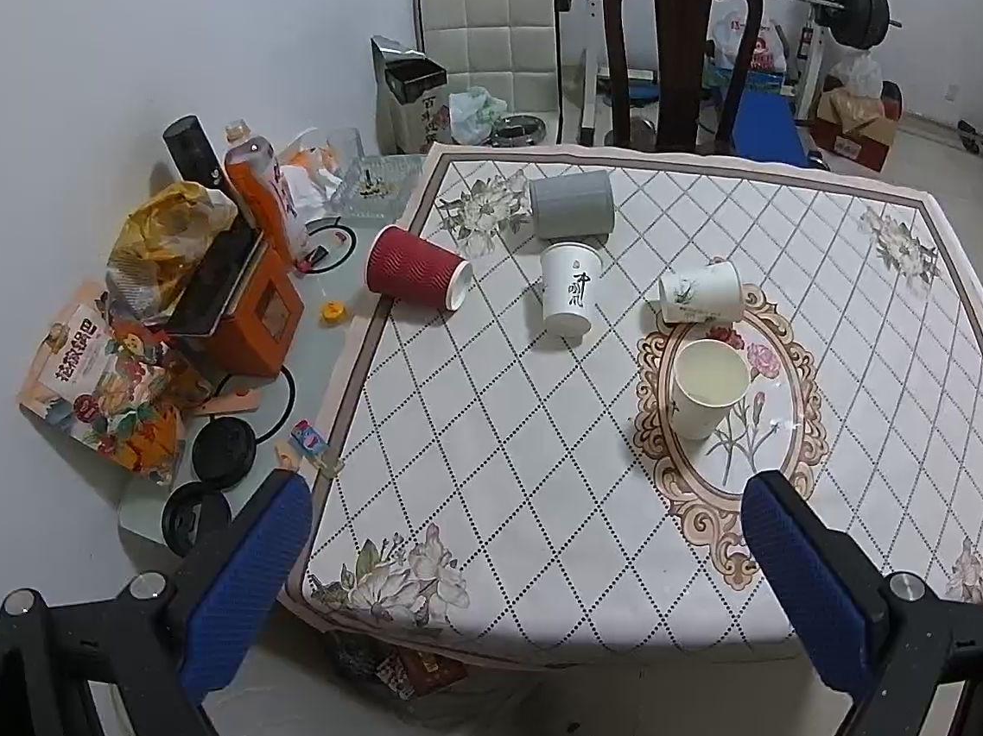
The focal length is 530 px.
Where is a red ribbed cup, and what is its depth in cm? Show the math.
Position in the image: (416, 270)
Endpoints: (370, 252), (465, 295)
Apparent span = √((465 − 370)² + (295 − 252)²) = 104 px
True span ≈ 12.6 cm
Depth = focal length × true span ÷ apparent span = 530 × 12.6 ÷ 104 = 64.2 cm
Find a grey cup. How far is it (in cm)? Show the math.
Position in the image: (572, 205)
Endpoints: (532, 209), (613, 201)
Apparent span = √((613 − 532)² + (209 − 201)²) = 81 px
True span ≈ 10.1 cm
Depth = focal length × true span ÷ apparent span = 530 × 10.1 ÷ 81 = 66.1 cm
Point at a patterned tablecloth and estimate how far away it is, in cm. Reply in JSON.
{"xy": [520, 512], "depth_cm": 47.5}
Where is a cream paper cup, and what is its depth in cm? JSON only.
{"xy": [706, 391], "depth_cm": 45.6}
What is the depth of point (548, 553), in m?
0.448
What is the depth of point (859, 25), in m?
1.534
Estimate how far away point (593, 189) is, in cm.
64.3
